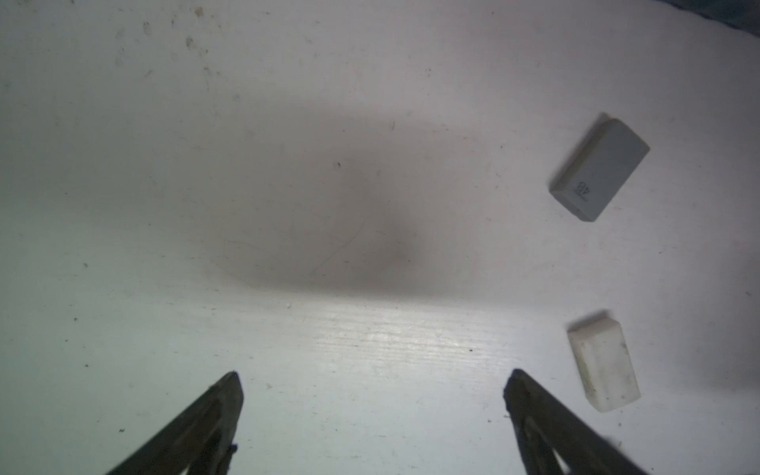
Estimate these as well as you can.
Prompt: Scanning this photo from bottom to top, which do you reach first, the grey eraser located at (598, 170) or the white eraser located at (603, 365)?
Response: the white eraser

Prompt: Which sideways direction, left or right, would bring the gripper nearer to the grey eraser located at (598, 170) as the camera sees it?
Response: right

